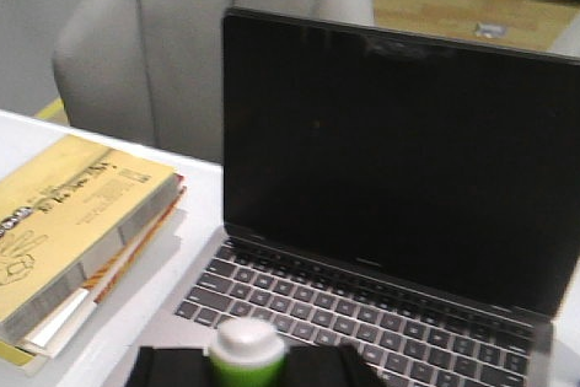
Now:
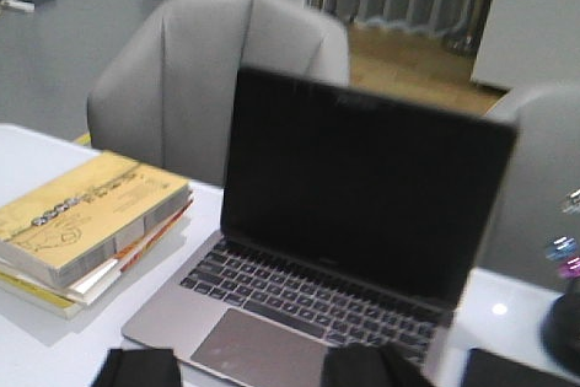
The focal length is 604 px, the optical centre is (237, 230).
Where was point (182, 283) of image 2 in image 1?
[178, 311]
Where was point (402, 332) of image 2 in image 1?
[483, 365]
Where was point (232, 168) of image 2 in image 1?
[232, 148]
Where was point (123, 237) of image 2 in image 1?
[93, 258]
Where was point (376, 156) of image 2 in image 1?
[433, 123]
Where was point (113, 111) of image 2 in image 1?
[86, 69]
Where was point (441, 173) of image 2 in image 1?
[532, 143]
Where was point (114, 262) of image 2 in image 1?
[84, 293]
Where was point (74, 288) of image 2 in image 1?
[30, 339]
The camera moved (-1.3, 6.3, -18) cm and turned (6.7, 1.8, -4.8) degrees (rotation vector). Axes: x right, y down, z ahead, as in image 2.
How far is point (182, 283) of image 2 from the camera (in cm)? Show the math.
In image 1: (178, 311)
Lens distortion: small
Without the rotation = (178, 311) rotated by (-6.7, -1.8, 4.8) degrees = (147, 379)
Shift in y = 379 - 283 = 96 px
Pixels from centre = 379 - 230 = 149 px
Depth = (focal length · move down - pixels from centre · move ahead) / shift = (604 · 6.3 - 149 · (-18)) / 96 = (3805.2 - (-2682)) / 96 = 6487.2 / 96 = 67.6 cm
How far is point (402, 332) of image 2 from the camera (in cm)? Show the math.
In image 1: (483, 365)
Lens distortion: small
Without the rotation = (483, 365) rotated by (-6.7, -1.8, 4.8) degrees = (454, 459)
Shift in y = 459 - 332 = 127 px
Pixels from centre = 459 - 230 = 229 px
Depth = (focal length · move down - pixels from centre · move ahead) / shift = (604 · 6.3 - 229 · (-18)) / 127 = (3805.2 - (-4122)) / 127 = 7927.2 / 127 = 62.4 cm
